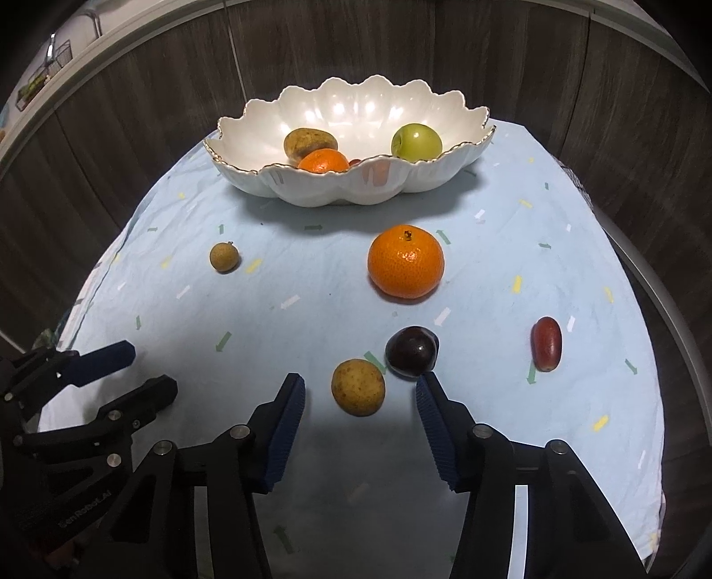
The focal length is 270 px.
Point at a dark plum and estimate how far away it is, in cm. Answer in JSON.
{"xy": [412, 348], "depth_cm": 12.6}
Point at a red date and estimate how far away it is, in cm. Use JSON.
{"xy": [546, 343], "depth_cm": 12.9}
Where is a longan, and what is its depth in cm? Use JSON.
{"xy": [224, 257], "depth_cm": 18.2}
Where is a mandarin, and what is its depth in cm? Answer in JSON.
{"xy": [406, 261], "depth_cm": 14.6}
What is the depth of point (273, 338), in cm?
15.9
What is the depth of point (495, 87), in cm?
35.0
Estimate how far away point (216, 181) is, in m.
0.267
